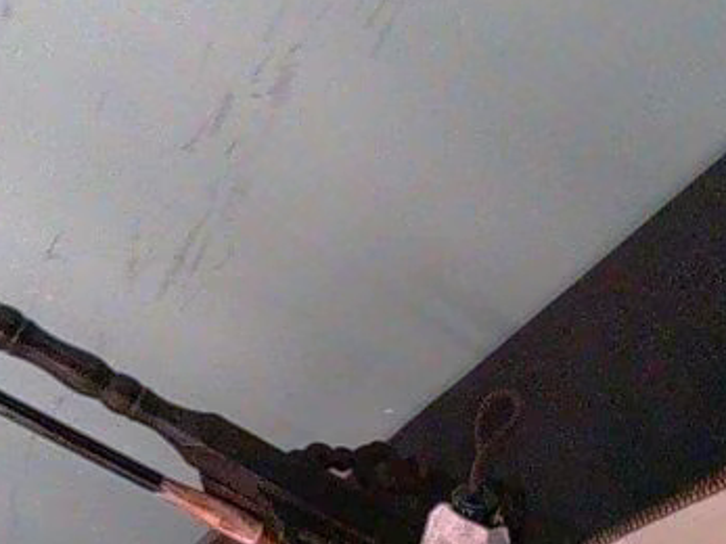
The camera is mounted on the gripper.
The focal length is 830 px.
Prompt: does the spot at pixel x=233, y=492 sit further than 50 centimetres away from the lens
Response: No.

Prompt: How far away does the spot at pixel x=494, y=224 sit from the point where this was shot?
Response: 39.4 centimetres.

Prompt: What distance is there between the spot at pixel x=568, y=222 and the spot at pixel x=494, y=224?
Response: 3.4 centimetres.

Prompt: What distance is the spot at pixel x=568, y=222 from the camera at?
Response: 38.7 centimetres.

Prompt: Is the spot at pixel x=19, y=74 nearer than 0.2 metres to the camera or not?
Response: No.

